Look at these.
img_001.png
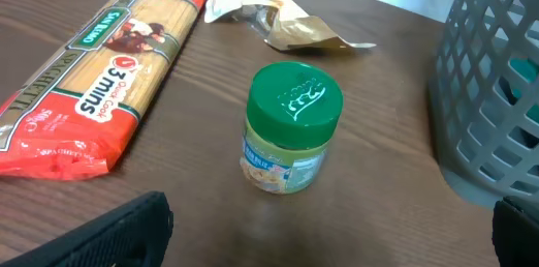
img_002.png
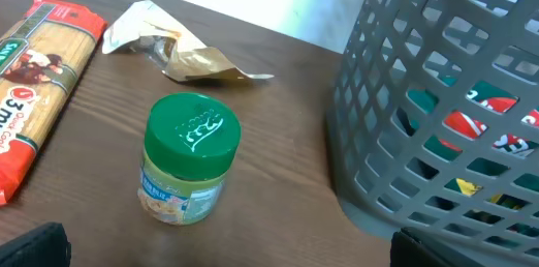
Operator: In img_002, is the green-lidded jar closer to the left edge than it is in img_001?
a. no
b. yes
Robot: b.
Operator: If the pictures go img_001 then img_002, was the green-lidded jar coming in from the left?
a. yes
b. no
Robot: b.
